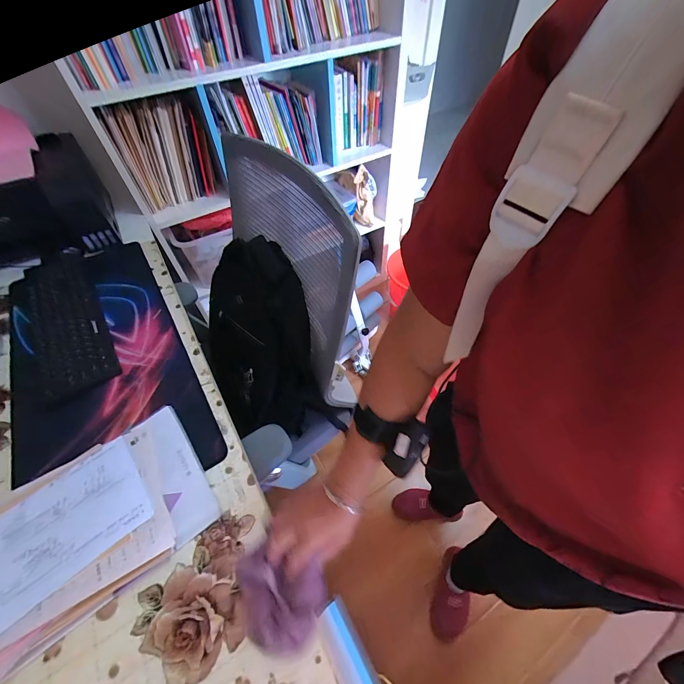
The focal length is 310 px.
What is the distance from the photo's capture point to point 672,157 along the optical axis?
0.418ft

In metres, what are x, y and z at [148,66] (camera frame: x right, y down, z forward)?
(-0.470, -0.669, 0.761)

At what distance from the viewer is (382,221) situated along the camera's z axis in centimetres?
157.4

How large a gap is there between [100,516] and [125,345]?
34.8 centimetres

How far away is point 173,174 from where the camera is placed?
0.945 m

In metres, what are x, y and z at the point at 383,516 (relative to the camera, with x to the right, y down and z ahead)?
(0.139, 0.580, 1.045)

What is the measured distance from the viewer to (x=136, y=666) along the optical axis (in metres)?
0.362

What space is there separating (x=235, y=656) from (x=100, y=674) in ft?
0.507

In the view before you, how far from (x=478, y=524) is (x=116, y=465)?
1067mm

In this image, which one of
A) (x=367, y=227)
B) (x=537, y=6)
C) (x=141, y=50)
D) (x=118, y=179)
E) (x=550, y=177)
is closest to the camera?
(x=550, y=177)

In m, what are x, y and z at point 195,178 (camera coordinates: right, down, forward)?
(-0.461, -0.515, 0.987)

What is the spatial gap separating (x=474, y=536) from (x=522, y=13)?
2.573 metres

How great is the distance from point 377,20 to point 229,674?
1611 mm

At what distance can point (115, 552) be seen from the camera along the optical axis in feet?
1.232

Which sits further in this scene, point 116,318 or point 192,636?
point 116,318

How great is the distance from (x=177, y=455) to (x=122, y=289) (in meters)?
0.448

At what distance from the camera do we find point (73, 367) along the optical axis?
22.69 inches

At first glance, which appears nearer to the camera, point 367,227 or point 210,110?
point 210,110

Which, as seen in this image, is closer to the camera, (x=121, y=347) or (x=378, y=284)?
(x=121, y=347)

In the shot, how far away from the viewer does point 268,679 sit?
0.353 meters

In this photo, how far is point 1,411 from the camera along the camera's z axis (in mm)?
555

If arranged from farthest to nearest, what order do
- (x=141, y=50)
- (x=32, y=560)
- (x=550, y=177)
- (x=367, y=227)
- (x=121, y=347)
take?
1. (x=367, y=227)
2. (x=141, y=50)
3. (x=121, y=347)
4. (x=32, y=560)
5. (x=550, y=177)

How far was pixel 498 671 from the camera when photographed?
2.767 feet
